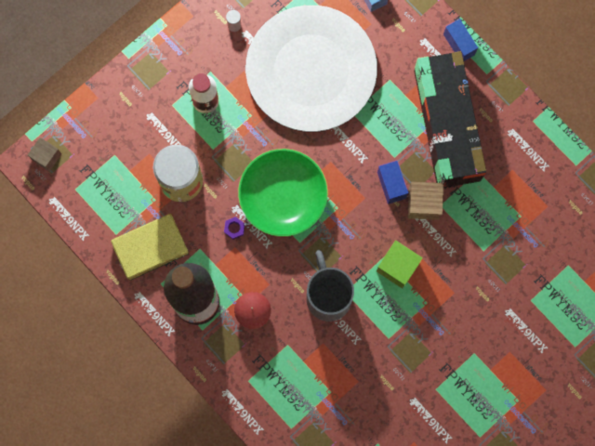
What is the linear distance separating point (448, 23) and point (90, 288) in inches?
47.15

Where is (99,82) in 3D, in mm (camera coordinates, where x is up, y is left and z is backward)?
(243, 342, -2242)

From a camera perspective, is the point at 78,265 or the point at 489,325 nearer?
the point at 489,325

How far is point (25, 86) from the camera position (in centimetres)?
308.0

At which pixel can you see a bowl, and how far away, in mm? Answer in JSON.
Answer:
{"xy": [283, 192], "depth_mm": 2203}

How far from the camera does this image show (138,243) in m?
2.163

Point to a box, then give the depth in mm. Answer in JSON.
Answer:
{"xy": [449, 120], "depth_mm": 2158}

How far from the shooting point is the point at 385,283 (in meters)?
2.179

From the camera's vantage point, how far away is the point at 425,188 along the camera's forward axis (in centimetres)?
215.6

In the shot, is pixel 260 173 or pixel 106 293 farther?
pixel 106 293

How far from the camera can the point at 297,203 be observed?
7.217 feet

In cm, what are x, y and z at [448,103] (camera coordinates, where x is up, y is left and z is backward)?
(19.9, -25.1, -216.3)

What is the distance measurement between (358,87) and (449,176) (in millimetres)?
230

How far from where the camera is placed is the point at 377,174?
2210 mm

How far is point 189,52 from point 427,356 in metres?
0.662

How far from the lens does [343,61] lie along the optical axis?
224.6cm

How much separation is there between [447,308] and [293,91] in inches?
17.87

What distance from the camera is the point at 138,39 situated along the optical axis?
7.402 ft

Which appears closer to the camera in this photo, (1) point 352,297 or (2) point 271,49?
(1) point 352,297
